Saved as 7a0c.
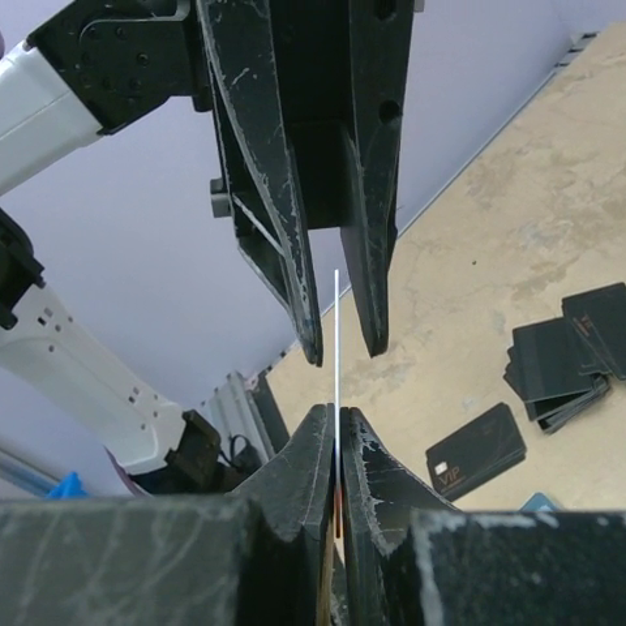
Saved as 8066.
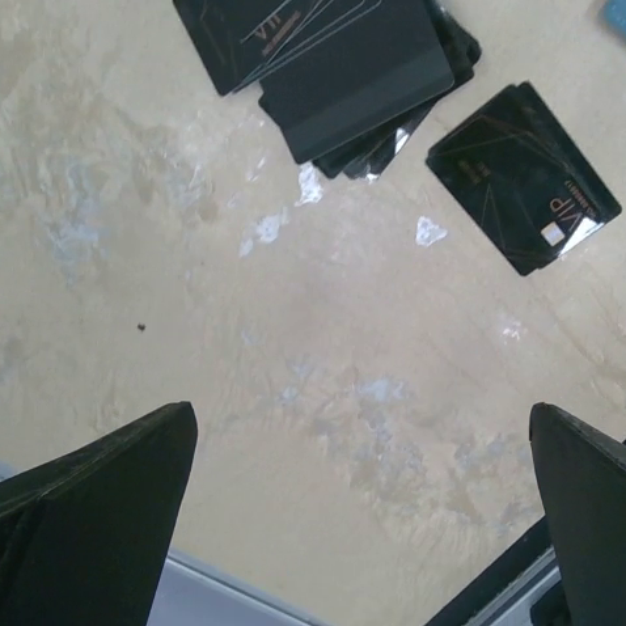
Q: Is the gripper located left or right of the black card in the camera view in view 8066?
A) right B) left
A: B) left
